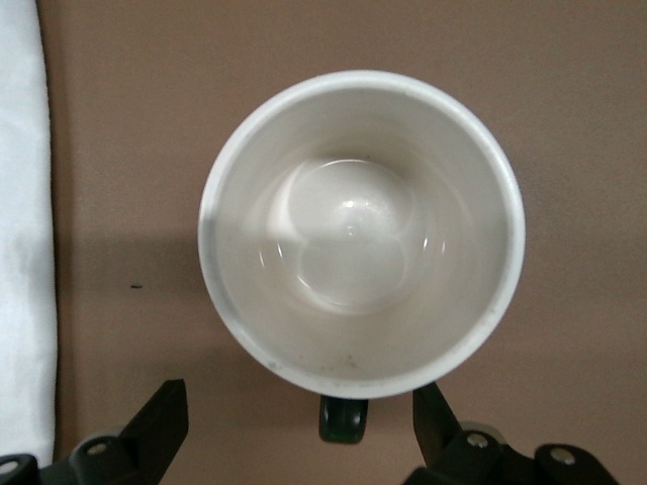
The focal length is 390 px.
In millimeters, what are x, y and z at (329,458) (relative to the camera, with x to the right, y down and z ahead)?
(2, 115, 208)

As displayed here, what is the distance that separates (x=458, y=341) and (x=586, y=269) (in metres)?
0.123

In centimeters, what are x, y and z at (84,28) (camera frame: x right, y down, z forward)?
(-12.8, -11.4, 20.5)

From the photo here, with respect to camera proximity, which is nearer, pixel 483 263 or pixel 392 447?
pixel 483 263

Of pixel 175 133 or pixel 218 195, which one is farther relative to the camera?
pixel 175 133

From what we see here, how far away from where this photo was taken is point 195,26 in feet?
0.664

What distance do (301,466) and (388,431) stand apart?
1.99 inches

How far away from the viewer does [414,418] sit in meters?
0.145

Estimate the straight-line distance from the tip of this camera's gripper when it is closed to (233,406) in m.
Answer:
0.067

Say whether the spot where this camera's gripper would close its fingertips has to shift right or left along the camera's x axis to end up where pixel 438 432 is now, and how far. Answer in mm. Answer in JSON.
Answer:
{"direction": "right", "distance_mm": 44}

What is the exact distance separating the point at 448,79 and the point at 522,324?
13.1 cm

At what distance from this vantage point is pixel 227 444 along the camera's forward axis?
21.1cm

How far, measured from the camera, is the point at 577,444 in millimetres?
201

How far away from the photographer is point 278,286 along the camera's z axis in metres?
0.190

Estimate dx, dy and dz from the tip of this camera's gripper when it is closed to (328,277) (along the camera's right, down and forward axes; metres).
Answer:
(0.012, -0.043, 0.035)

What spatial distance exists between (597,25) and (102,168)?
26.4 centimetres

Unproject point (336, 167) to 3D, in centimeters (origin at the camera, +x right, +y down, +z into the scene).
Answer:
(0.5, -3.8, 19.6)

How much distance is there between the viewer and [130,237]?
20.9 cm

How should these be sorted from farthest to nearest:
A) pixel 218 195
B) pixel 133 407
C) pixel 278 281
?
pixel 133 407, pixel 278 281, pixel 218 195

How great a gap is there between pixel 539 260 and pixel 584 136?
0.066 meters

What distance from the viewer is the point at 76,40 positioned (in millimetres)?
206

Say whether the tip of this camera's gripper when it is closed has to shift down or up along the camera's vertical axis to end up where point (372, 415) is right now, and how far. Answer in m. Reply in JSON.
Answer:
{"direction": "down", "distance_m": 0.031}

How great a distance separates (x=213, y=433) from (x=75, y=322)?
0.320ft

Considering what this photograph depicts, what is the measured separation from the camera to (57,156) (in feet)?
0.687

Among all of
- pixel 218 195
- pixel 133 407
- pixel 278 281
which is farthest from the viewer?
pixel 133 407

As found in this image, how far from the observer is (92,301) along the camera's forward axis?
212mm

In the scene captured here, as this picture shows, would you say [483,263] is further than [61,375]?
No
